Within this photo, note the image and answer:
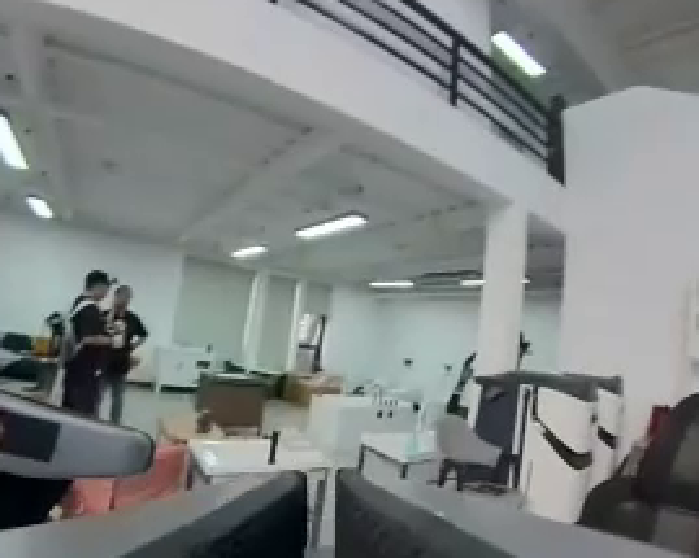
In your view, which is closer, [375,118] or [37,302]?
[375,118]

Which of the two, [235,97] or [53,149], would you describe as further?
[53,149]

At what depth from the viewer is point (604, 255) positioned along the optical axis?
3143 millimetres

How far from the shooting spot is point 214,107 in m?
2.538

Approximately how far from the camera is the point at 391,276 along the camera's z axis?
6.555m

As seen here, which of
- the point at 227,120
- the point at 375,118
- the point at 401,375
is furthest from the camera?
the point at 401,375

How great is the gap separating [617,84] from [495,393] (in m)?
5.244

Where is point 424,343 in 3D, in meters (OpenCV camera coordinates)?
(1.367, 1.174, 7.040)

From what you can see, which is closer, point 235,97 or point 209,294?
point 235,97

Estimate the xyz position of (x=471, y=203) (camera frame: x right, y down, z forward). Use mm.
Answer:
(1259, -772, 3947)

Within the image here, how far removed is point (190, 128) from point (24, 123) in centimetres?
153.4

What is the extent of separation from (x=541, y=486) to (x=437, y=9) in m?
3.833

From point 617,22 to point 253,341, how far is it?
715.5 centimetres

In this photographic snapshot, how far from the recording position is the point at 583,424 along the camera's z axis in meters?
2.020

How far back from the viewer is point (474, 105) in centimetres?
305.9

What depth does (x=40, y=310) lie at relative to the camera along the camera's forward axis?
4911 millimetres

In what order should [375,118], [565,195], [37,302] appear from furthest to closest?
[37,302] > [565,195] > [375,118]

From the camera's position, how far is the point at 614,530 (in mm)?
477

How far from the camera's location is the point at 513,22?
4210 mm

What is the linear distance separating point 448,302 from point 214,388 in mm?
4322

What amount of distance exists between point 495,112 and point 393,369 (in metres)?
4.880

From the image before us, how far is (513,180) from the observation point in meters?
3.049

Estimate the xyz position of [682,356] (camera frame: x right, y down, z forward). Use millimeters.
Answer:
(2434, 563, 2399)
